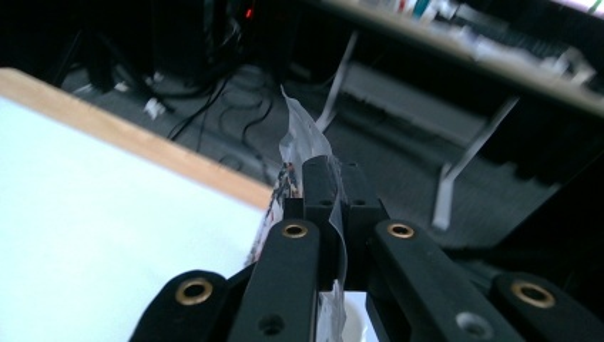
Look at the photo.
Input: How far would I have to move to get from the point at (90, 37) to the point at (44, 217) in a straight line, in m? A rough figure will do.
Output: approx. 1.2 metres
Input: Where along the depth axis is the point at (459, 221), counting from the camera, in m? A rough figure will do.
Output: approx. 1.4 metres
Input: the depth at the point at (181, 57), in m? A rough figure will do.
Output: approx. 1.6 metres
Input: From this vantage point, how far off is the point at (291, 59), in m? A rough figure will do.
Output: approx. 1.5 metres
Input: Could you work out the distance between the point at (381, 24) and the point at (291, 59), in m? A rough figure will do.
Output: approx. 0.7 metres
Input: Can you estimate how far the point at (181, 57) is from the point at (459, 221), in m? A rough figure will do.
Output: approx. 1.6 metres
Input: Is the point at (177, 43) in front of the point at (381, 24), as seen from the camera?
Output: no
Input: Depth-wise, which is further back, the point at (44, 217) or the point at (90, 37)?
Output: the point at (90, 37)
